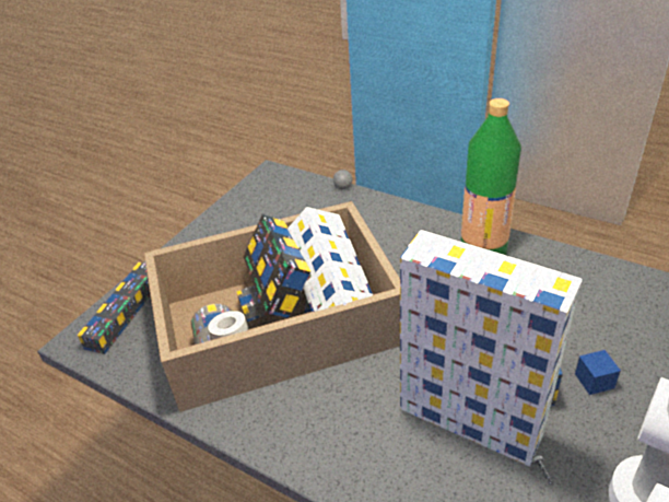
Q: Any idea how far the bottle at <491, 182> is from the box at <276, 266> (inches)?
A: 15.4 in
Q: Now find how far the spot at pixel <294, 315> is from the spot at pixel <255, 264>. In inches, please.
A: 4.8 in
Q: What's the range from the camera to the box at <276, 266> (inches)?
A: 39.2 in
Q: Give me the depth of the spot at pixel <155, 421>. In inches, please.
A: 39.4 in
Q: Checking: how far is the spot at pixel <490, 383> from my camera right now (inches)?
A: 32.3 in
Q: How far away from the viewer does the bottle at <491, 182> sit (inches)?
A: 42.5 in
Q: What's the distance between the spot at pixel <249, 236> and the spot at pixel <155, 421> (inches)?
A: 13.7 in
